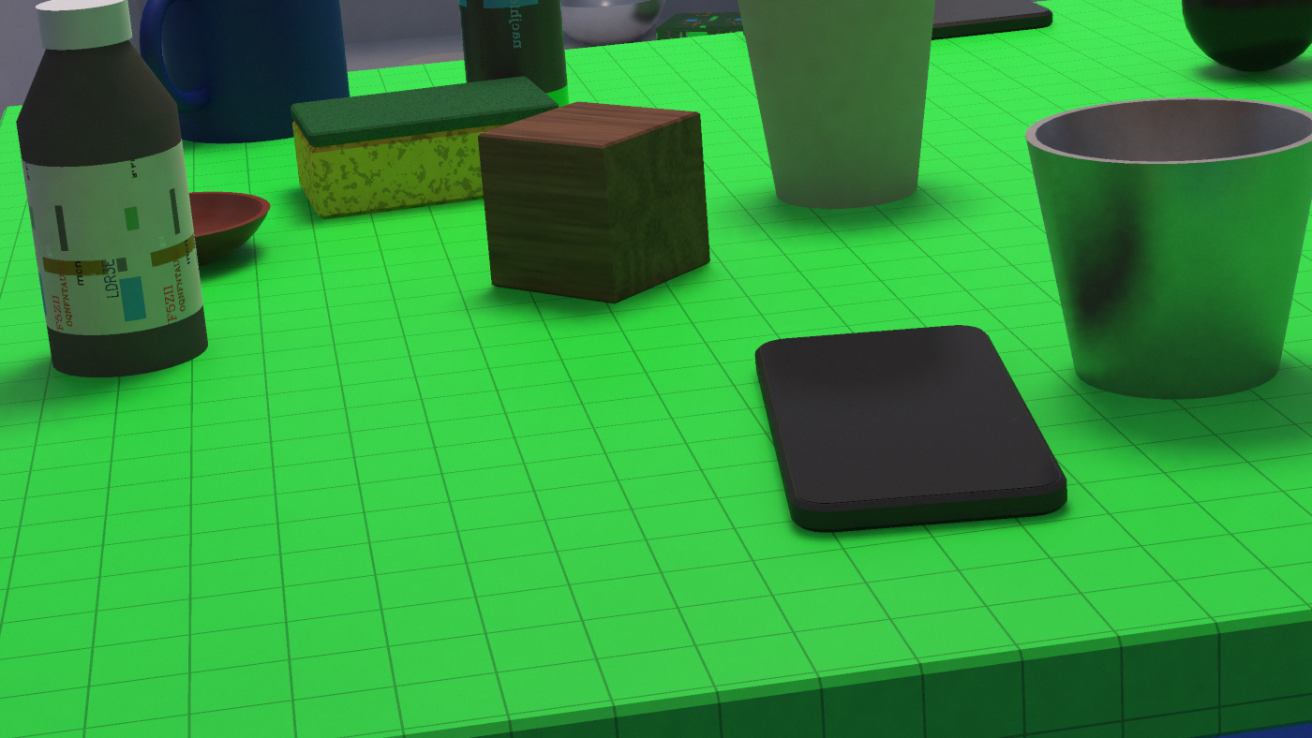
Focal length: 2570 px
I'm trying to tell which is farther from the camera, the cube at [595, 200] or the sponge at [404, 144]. the sponge
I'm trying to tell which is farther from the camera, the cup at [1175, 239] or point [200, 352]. point [200, 352]
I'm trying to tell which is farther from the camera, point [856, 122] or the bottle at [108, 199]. point [856, 122]
